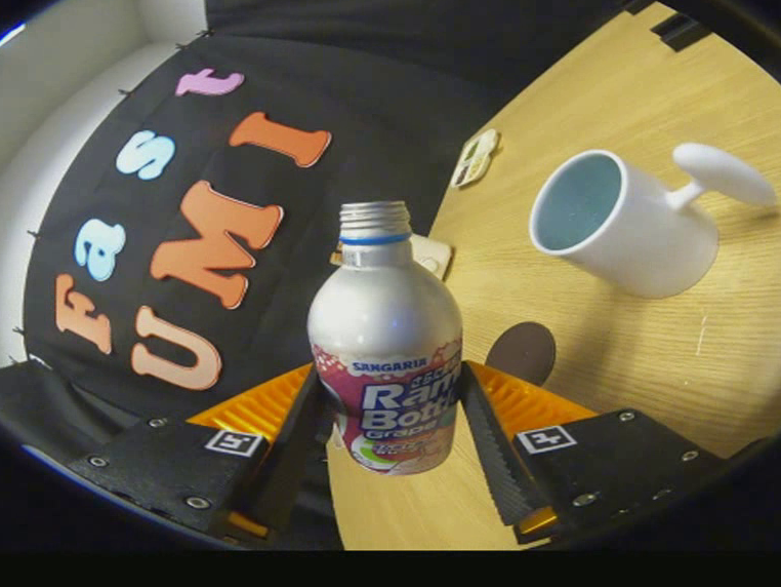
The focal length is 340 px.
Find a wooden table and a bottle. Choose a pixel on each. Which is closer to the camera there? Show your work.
Wooden table: pixel (639, 360), depth ≈ 13.7 cm
Bottle: pixel (385, 350), depth ≈ 10.3 cm
Compare the depths: 10.3 < 13.7
Answer: bottle
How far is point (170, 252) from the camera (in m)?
0.77
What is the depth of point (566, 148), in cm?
29.7
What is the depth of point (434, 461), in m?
0.12
